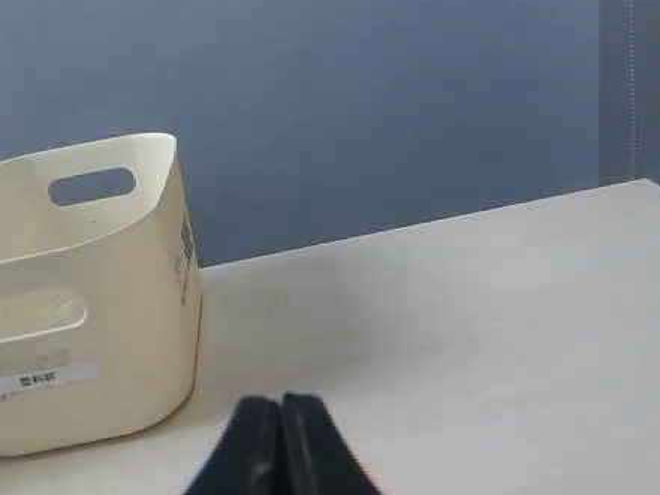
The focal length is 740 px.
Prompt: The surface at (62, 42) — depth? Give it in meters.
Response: 0.887 metres.

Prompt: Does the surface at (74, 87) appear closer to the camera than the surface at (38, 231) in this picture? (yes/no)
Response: No.

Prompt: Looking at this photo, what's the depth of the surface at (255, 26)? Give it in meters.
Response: 0.903 metres.

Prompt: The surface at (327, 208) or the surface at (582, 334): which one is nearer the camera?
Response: The surface at (582, 334).

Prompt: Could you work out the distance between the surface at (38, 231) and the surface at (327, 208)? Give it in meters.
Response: 0.452 metres.

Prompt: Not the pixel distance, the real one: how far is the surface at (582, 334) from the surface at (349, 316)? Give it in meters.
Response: 0.166 metres.

